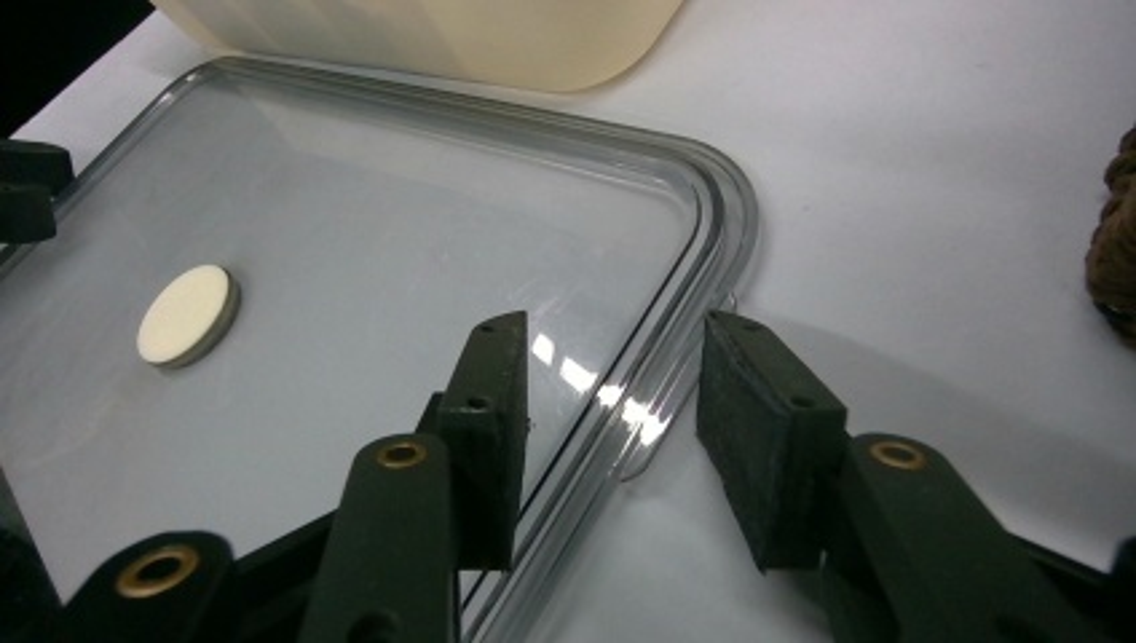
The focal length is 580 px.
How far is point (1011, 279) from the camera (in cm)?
10.1
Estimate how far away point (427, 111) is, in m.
0.193
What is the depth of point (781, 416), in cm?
6.7
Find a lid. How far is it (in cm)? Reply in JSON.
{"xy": [403, 210], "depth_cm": 17.3}
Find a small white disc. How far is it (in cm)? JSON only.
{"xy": [191, 314], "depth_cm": 17.8}
